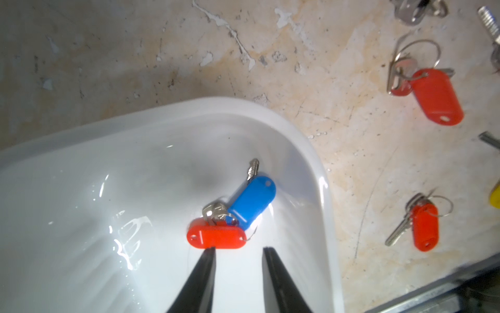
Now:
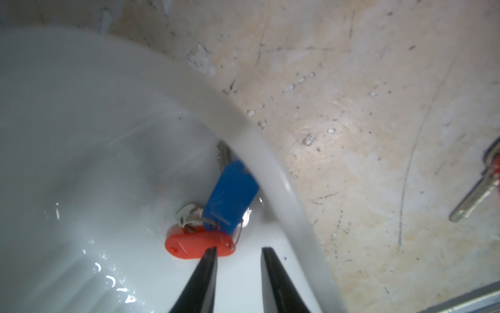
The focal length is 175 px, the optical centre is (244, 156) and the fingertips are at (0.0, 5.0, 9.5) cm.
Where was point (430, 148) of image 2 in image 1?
[380, 194]
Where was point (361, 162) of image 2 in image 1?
[342, 195]
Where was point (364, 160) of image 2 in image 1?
[344, 193]
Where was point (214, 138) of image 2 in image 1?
[251, 156]
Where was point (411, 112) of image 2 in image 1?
[373, 170]
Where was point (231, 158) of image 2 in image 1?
[258, 172]
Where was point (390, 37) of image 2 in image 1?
[369, 125]
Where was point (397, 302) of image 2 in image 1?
[347, 305]
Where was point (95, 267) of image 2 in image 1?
[115, 245]
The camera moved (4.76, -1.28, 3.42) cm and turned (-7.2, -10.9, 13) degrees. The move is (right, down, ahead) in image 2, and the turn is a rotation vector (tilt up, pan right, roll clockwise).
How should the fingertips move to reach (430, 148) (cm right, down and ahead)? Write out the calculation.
Match in image 1: (380, 194)
Lens distortion: small
With the camera's turn undone = (380, 194) rotated by (7.2, 10.9, -13) degrees = (445, 135)
Disparity in x = 445 - 430 = 15 px
Pixels from centre = 445 - 244 = 201 px
Depth = (focal length * move right - pixels from centre * move ahead) / disparity = (175 * 4.76 - 201 * 3.42) / 15 = (833 - 687.42) / 15 = 145.58 / 15 = 9.7 cm
Right of the camera = (x - centre x) * depth / focal length = (430 - 244) * 9.7 / 175 = 10.3 cm
Down from the camera = (y - centre y) * depth / focal length = (148 - 156) * 9.7 / 175 = -0.4 cm
Offset = (right, down, depth) - fingertips = (10.3, -0.4, 9.7) - (0.0, 5.0, 9.5) = (10.3, -5.4, 0.2) cm
Would closing now pinch that exact spot? no
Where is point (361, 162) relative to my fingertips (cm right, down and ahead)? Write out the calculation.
Match in image 1: (342, 195)
Lens distortion: small
With the camera's turn undone = (342, 195) rotated by (7.2, 10.9, -13) degrees = (395, 147)
Disparity in x = 395 - 361 = 34 px
Pixels from centre = 395 - 244 = 151 px
Depth = (focal length * move right - pixels from centre * move ahead) / disparity = (175 * 4.76 - 151 * 3.42) / 34 = (833 - 516.42) / 34 = 316.58 / 34 = 9.3 cm
Right of the camera = (x - centre x) * depth / focal length = (361 - 244) * 9.3 / 175 = 6.2 cm
Down from the camera = (y - centre y) * depth / focal length = (162 - 156) * 9.3 / 175 = 0.3 cm
Offset = (right, down, depth) - fingertips = (6.2, 0.3, 9.3) - (0.0, 5.0, 9.5) = (6.2, -4.7, -0.2) cm
Would closing now pinch that exact spot? no
